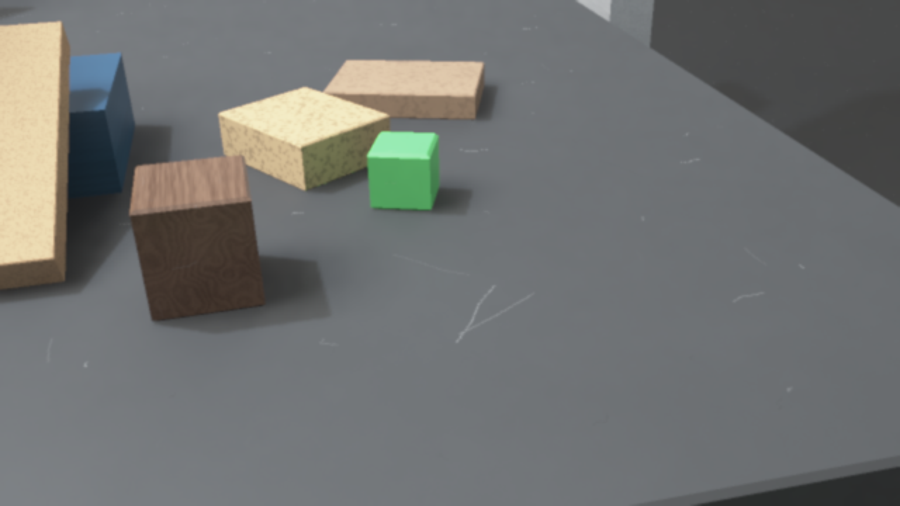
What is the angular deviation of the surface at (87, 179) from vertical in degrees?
0

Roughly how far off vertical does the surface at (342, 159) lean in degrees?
0

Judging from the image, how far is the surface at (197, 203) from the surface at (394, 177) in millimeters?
105

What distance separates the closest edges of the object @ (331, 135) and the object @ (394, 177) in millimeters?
21

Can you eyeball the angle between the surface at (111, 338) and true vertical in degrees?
90

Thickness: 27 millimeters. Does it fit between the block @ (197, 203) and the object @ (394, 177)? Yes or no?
Yes.

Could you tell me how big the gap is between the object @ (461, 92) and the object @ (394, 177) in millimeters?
89

